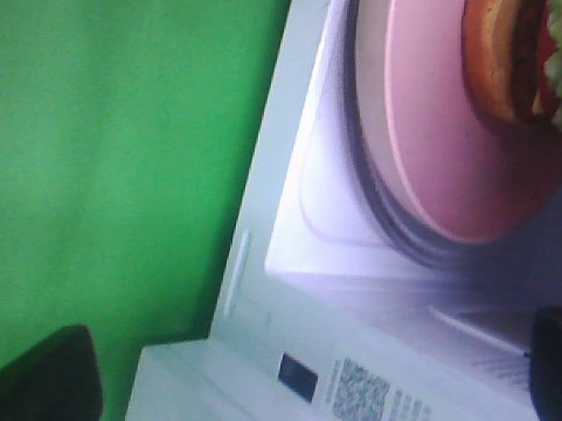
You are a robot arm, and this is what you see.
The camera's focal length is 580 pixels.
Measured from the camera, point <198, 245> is 26.6 cm away.
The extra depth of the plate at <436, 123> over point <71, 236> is 7.1 cm.
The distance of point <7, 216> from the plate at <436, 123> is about 20.3 cm.
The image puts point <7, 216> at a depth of 21.2 cm.
